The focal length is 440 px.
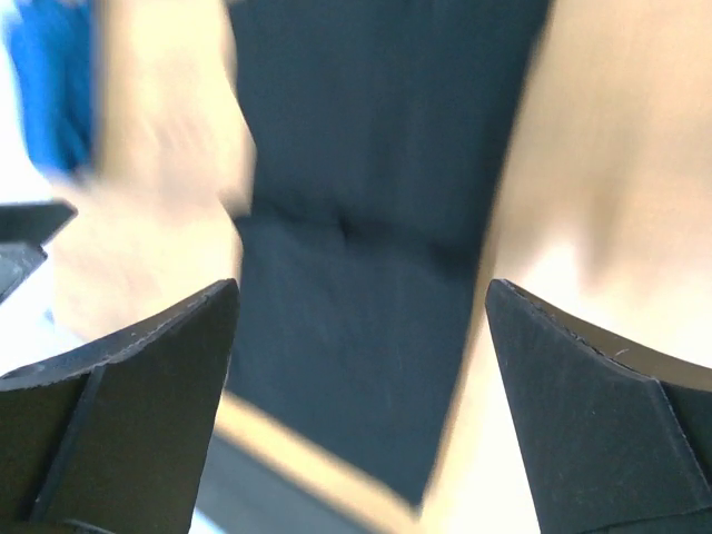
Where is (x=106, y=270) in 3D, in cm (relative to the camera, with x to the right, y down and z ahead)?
(-31.9, 1.9, 53.9)

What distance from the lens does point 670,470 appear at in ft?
0.202

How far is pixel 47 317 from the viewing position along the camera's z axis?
2.156ft

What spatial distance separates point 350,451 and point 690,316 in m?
0.250

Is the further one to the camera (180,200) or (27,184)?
(27,184)

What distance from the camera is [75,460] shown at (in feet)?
0.219

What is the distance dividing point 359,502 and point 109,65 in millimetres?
534

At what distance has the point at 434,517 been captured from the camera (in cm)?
30.5

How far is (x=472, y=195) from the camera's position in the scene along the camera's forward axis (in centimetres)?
26.5

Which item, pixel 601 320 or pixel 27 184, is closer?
pixel 601 320

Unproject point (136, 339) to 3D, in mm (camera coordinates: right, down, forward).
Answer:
(-48, 18, 92)

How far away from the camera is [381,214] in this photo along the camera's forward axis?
296mm

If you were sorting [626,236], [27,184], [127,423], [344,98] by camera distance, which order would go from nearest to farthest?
[127,423]
[626,236]
[344,98]
[27,184]

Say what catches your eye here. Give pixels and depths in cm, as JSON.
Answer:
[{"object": "blue t-shirt", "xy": [50, 89], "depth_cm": 48.5}, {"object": "black t-shirt", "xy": [378, 223], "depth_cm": 29.8}]

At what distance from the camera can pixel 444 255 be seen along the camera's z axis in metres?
0.276

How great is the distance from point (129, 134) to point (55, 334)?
358 mm

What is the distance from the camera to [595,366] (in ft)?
0.268

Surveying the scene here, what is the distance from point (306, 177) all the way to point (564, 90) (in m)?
0.182
